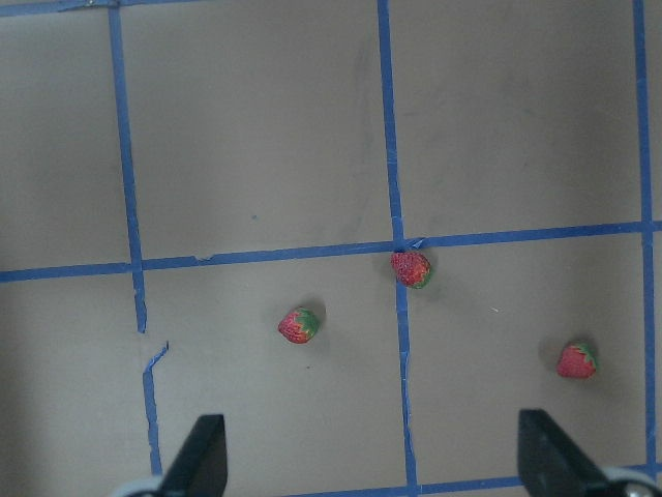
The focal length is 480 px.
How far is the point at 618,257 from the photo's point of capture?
0.451 metres

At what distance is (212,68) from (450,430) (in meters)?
0.402

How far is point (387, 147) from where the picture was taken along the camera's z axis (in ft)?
1.438

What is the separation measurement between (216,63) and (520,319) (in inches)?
14.39

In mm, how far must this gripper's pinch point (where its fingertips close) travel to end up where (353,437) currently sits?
323

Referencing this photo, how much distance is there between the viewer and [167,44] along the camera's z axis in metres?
0.427

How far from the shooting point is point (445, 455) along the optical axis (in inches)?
18.22

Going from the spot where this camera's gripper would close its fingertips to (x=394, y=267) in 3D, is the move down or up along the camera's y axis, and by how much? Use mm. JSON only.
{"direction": "up", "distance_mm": 42}

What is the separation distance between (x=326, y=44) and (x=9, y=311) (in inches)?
14.92

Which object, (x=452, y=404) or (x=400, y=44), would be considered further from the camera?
(x=452, y=404)

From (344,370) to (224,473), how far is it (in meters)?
0.316

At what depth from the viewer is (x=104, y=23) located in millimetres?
424

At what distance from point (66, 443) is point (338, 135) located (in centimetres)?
38.6

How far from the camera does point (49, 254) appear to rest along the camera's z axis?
43.9 cm

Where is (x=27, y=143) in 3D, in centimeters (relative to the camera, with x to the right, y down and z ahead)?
(-27.5, -9.6, 43.1)

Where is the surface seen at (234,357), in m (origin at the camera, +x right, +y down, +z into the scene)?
(-0.092, 0.101, 0.451)

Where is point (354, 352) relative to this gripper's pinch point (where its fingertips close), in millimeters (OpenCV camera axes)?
(8, 39, 293)

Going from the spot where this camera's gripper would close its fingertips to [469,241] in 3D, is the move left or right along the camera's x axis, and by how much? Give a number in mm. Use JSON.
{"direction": "right", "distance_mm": 115}

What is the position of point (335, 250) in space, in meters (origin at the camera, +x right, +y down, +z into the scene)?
(0.003, 0.000, 0.445)

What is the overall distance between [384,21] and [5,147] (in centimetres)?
35.9

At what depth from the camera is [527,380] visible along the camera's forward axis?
45.9 cm

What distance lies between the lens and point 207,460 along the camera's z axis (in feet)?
0.408

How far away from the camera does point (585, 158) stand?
17.45 inches
